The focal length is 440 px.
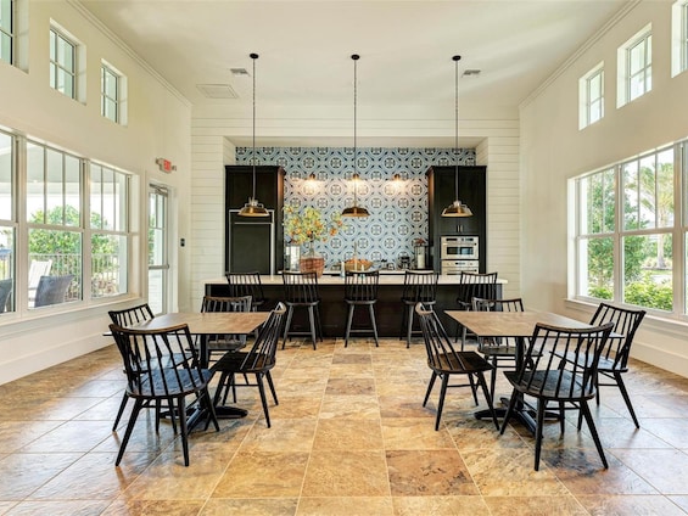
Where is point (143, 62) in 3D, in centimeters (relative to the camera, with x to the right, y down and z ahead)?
(-270, -263, 603)

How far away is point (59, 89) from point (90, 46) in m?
0.72

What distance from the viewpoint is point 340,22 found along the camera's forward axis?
4884 mm

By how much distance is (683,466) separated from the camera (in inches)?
95.2

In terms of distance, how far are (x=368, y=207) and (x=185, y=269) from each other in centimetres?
344

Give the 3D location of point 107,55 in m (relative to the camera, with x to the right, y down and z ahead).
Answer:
(-2.79, -2.40, 5.32)

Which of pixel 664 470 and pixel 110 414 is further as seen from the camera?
pixel 110 414

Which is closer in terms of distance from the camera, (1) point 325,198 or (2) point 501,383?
(2) point 501,383

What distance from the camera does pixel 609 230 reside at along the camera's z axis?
5.22 m

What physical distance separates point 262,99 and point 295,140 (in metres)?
0.90

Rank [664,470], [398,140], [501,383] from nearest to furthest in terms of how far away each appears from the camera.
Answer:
[664,470] → [501,383] → [398,140]

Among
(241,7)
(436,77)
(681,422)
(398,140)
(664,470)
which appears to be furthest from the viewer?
(398,140)

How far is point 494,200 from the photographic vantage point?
300 inches

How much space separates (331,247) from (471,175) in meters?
2.87

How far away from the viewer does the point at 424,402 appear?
10.9 feet

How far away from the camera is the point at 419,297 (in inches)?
219

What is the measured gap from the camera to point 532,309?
276 inches

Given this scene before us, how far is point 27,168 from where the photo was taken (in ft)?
14.2

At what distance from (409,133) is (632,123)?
12.0ft

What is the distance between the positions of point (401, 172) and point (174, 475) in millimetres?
6833

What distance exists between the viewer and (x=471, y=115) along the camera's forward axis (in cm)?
752

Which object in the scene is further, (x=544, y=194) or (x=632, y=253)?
(x=544, y=194)

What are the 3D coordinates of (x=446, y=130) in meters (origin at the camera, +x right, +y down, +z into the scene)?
(1.77, -2.20, 7.51)
